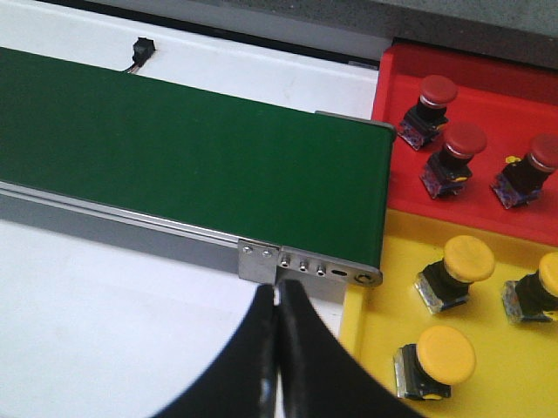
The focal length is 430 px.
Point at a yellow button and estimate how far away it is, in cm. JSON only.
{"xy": [445, 350], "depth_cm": 28.2}
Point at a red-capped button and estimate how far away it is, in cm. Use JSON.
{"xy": [438, 89], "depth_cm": 42.7}
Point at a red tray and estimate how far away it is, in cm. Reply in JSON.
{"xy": [510, 99], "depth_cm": 53.5}
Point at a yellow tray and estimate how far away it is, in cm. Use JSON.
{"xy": [514, 380], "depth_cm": 34.5}
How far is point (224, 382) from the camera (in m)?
0.070
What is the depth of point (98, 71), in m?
0.424
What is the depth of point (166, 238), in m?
0.404
